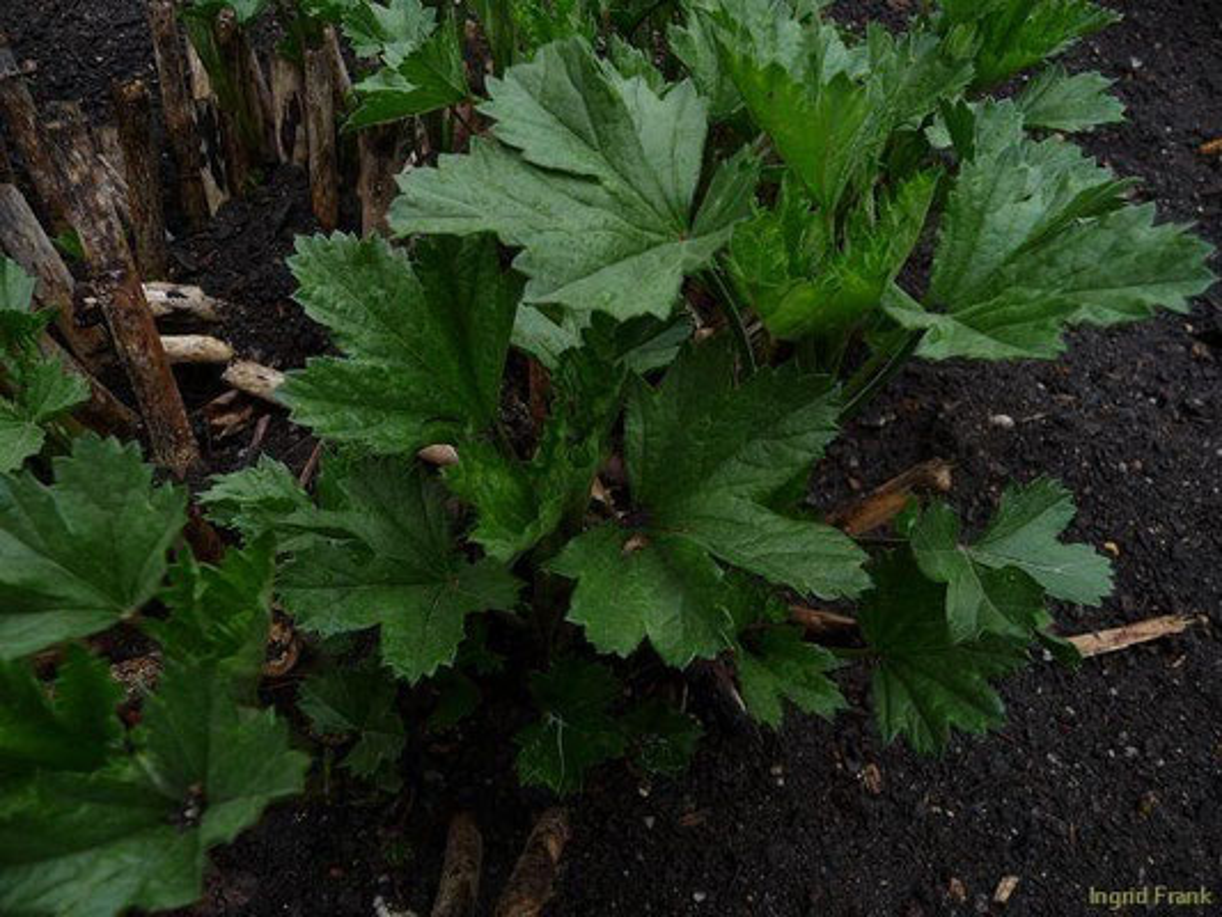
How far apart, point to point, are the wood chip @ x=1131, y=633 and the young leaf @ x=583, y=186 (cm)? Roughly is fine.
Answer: approx 31 cm
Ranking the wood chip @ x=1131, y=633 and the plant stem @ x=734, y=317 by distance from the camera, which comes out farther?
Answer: The more distant is the wood chip.
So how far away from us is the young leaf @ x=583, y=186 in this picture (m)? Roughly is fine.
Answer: Looks like 0.57 m.
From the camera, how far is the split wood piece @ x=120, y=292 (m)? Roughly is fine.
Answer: Its depth is about 0.68 m.
